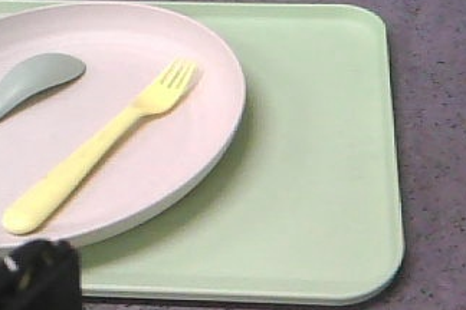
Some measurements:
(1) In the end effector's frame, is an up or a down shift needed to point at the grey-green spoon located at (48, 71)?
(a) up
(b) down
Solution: (b)
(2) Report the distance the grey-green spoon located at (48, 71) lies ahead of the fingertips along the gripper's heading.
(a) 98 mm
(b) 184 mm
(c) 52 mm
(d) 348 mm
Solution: (d)
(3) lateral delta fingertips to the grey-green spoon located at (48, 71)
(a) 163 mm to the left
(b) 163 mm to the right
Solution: (a)
